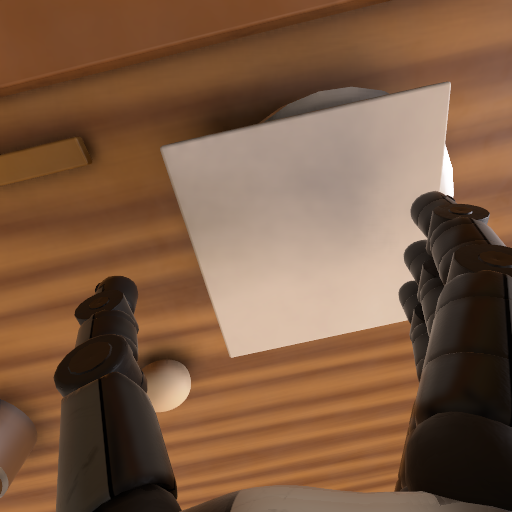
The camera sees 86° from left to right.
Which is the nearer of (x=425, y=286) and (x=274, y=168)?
(x=425, y=286)

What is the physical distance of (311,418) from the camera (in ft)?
1.233

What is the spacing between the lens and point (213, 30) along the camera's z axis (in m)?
0.170

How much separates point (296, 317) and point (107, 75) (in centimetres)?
22.0

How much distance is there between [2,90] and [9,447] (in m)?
0.360

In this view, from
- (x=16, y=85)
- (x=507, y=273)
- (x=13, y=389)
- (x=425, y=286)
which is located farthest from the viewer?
(x=13, y=389)

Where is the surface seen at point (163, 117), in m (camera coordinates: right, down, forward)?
(-0.070, -0.105, 0.205)

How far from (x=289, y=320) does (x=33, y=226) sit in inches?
9.03

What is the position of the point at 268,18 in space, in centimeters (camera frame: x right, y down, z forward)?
(0.8, -14.8, 16.9)

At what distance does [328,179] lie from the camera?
0.160 meters

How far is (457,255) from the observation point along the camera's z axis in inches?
2.77

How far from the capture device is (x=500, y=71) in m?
0.210

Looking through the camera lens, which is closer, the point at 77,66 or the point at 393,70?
the point at 77,66

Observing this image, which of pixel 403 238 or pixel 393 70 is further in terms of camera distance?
pixel 393 70

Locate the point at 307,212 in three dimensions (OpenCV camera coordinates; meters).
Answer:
(0.032, -0.027, 0.168)

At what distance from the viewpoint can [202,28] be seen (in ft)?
0.554

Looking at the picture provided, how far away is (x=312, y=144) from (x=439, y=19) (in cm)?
15.1

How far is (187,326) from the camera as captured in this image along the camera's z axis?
29.1 cm

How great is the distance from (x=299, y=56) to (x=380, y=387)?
1.251ft

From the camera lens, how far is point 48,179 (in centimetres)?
21.7

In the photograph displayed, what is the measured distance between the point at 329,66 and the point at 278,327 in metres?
0.197

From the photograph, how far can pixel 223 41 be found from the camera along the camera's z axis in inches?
7.38

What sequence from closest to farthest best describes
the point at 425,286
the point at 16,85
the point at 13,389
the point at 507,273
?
the point at 507,273
the point at 425,286
the point at 16,85
the point at 13,389
